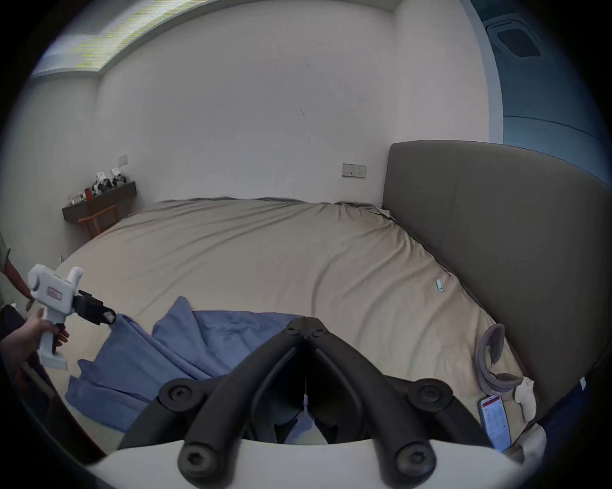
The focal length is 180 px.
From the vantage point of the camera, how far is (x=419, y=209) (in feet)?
2.599

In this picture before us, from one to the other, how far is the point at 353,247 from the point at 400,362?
0.481 m

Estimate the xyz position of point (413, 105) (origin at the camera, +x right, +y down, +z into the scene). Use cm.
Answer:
(68.4, -89.0, 78.9)

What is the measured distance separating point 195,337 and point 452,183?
94.4 centimetres

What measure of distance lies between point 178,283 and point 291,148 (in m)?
1.089

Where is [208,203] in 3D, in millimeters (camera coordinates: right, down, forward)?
(-703, -297, 1165)

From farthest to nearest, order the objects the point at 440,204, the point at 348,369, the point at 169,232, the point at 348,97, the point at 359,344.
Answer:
1. the point at 348,97
2. the point at 169,232
3. the point at 440,204
4. the point at 359,344
5. the point at 348,369

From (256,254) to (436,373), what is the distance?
2.057 ft

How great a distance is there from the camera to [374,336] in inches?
13.62

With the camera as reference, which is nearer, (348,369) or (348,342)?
(348,369)

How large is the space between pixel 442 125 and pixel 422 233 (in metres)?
0.566

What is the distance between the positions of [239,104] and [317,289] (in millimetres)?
1323

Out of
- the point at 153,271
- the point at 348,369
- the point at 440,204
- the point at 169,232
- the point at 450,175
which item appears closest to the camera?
the point at 348,369

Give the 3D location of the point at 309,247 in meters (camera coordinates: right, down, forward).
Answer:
(0.016, 0.008, 0.696)

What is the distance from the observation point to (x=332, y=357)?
71 millimetres

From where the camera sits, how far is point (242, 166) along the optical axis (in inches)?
47.18

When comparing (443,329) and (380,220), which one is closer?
(443,329)

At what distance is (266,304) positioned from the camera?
0.424m

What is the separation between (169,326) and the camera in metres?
0.312

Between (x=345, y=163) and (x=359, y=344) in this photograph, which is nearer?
(x=359, y=344)

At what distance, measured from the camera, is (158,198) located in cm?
127.8

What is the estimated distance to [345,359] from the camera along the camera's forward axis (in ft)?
0.221

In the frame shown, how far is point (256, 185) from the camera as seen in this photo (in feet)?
4.163
